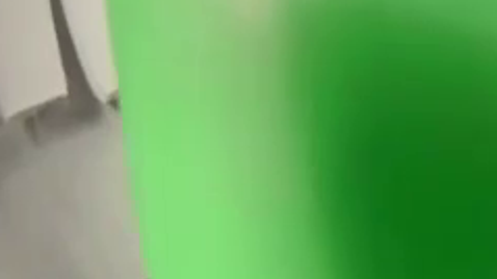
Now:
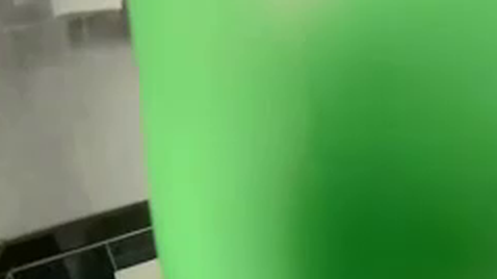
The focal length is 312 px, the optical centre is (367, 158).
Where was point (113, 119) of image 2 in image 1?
[95, 205]
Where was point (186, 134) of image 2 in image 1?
moved
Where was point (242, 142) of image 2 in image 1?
moved
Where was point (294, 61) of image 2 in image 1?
moved
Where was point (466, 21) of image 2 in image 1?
moved
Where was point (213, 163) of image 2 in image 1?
moved
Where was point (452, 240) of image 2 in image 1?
moved
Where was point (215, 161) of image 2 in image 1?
moved
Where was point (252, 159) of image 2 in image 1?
moved
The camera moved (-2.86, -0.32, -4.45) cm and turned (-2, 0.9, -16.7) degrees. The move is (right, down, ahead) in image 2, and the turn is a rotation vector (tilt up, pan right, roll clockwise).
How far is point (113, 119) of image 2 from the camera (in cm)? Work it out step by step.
In image 1: (95, 205)
Lens distortion: too large to triangulate
Estimated depth ≈ 54.7 cm
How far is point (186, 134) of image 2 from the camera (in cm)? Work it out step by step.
In image 1: it moved, so can't triangulate
Estimated depth ≈ 4.0 cm
